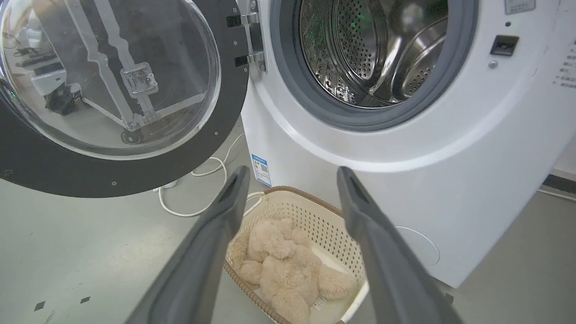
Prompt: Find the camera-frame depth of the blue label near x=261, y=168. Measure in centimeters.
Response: around 70.5 centimeters

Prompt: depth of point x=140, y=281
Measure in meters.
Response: around 0.545 meters

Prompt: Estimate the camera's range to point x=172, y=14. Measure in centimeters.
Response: around 36.2 centimeters

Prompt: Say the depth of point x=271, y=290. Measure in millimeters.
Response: around 418 millimeters

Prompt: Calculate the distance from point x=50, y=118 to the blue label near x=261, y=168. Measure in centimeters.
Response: around 48.4 centimeters

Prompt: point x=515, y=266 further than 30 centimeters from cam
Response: yes

